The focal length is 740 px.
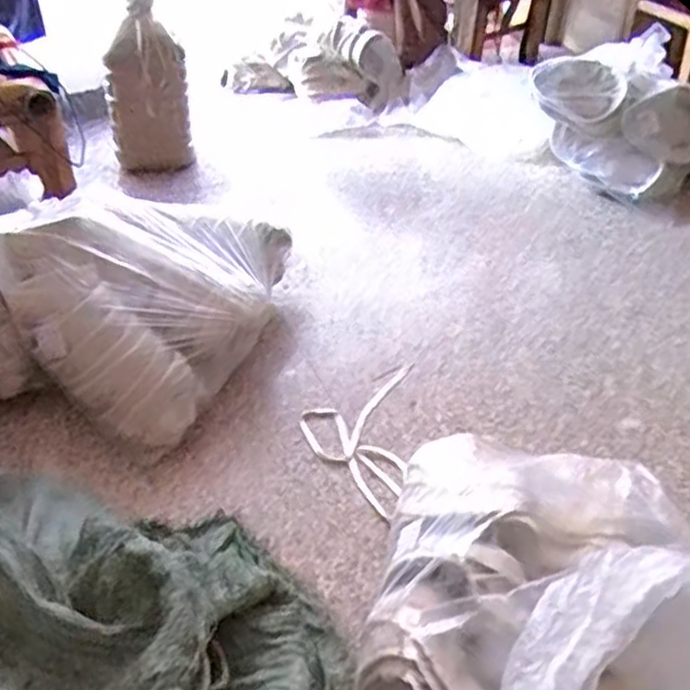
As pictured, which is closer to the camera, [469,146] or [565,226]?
[565,226]

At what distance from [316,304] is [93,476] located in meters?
0.553

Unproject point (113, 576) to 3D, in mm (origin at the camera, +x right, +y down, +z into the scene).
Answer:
(-259, 259, 821)

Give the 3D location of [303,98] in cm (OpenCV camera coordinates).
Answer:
(-12.2, -71.8, 212.7)

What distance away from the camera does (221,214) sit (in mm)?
1306

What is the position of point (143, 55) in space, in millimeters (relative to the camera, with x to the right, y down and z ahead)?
(-464, -666, 1672)

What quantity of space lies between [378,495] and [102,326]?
0.470m

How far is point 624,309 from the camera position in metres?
1.418

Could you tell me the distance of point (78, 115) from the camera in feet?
5.978

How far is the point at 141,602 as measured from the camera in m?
0.815

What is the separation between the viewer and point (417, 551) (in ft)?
2.694

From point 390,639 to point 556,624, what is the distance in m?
0.165

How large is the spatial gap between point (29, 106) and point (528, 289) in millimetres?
1043

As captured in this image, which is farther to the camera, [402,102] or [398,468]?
[402,102]

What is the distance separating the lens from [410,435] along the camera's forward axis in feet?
3.797

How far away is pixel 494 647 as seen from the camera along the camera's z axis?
2.397ft

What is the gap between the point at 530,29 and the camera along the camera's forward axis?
247.2 centimetres

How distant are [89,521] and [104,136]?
1.214m

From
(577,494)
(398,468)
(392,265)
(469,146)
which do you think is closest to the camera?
(577,494)

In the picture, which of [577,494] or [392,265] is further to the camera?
[392,265]

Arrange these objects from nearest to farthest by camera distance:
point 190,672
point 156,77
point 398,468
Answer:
point 190,672
point 398,468
point 156,77

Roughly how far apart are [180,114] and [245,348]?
86.7 cm

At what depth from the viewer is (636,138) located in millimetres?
1665
